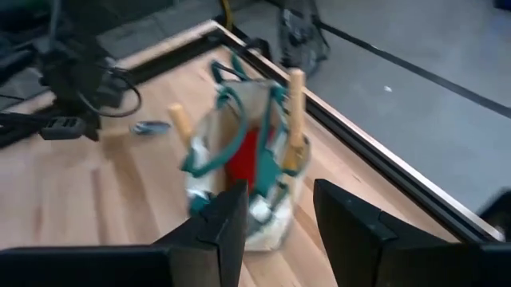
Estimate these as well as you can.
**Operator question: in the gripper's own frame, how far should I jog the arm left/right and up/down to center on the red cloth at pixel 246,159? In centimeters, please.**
3.1 cm to the left, 9.2 cm down

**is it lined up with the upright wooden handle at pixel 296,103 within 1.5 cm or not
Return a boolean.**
false

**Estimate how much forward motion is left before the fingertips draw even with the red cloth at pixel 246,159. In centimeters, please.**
23.7 cm

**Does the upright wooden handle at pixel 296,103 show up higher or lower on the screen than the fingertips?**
higher

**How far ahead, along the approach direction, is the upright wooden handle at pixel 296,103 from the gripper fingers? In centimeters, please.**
19.8 cm

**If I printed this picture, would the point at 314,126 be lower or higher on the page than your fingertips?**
higher

